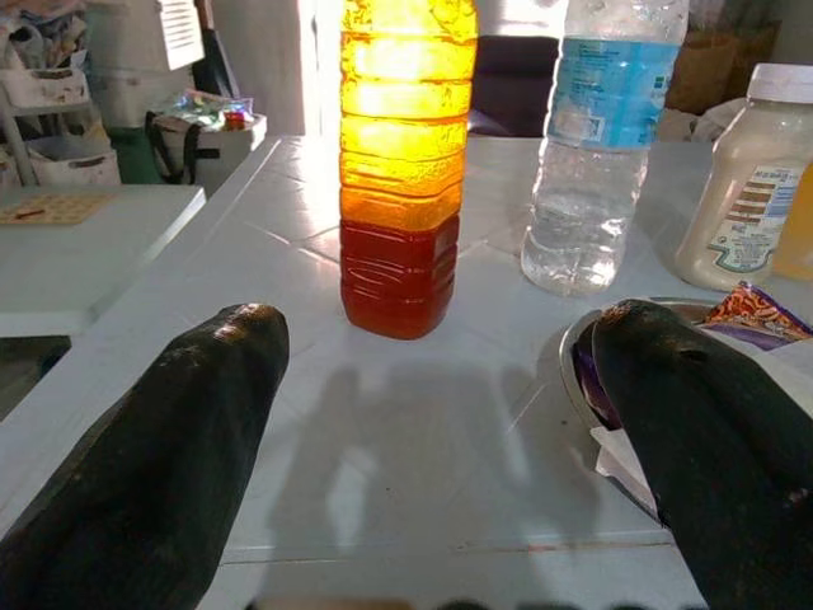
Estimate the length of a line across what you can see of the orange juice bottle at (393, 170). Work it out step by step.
Physical span ~ 6.0 cm
Opposite edges: (339, 170), (464, 170)
Apparent span = 464 - 339 = 125 px
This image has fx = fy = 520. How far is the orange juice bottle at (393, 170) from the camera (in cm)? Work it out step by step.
Distance = focal length * physical span / apparent span = 520 * 6.0 / 125 = 25.0 cm
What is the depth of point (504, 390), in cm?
24.9
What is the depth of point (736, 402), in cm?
6.4
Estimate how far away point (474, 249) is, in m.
0.399
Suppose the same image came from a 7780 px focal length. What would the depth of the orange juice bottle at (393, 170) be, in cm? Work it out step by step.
Distance = focal length * physical span / apparent span = 7780 * 6.0 / 125 = 373.4 cm
